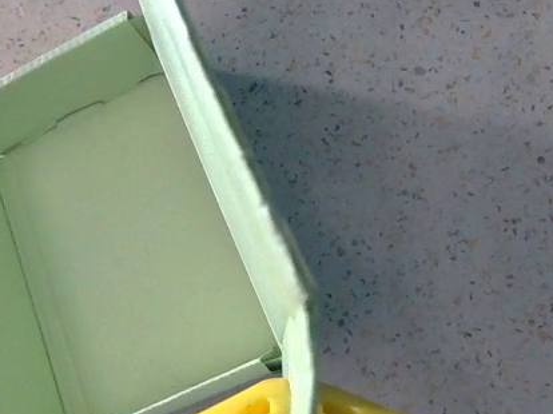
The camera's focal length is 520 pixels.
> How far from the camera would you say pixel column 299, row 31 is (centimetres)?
That's 24.0 cm.
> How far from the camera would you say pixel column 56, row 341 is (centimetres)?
That's 23.5 cm.
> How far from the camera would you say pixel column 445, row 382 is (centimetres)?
That's 20.3 cm.
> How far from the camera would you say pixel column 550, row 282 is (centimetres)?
That's 20.2 cm.
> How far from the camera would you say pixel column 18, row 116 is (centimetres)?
That's 23.8 cm.
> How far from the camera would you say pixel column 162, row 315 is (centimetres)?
That's 22.8 cm.
